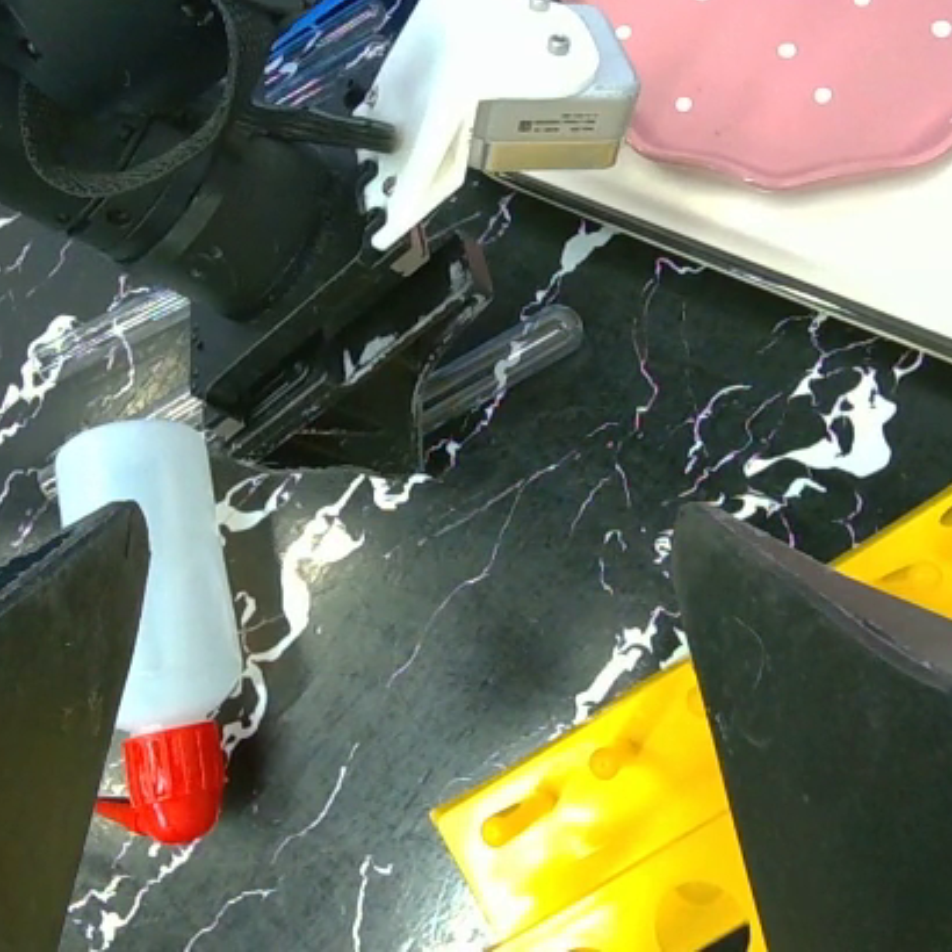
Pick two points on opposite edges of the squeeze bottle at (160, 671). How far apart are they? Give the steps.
Real span ≈ 14.8 cm
Endpoints: (131, 423), (181, 840)
Span in pixels = √((181 - 131)² + (840 - 423)²) = 420 px
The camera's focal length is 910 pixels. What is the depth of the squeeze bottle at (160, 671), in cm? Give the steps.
Distance = focal length · real span / span in pixels = 910 · 14.8 / 420 = 32.1 cm
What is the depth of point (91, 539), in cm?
12.5
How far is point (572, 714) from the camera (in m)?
0.32
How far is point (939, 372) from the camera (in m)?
0.32
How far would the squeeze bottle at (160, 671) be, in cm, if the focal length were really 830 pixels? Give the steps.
Distance = focal length · real span / span in pixels = 830 · 14.8 / 420 = 29.2 cm
